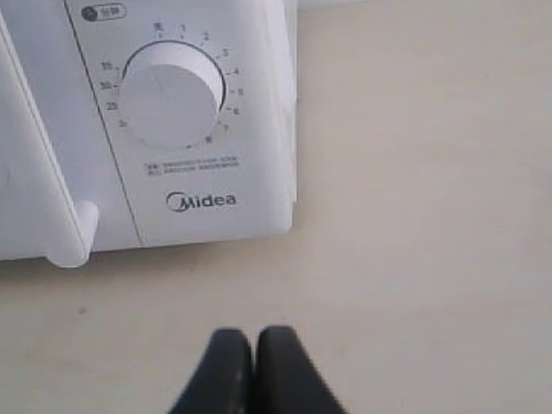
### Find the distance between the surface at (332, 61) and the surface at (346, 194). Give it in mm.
172

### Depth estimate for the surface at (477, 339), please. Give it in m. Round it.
0.34

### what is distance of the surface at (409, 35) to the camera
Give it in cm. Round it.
59

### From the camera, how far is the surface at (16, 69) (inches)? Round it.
12

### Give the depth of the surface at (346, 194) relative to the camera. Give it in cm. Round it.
44

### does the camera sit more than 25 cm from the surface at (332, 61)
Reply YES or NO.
YES

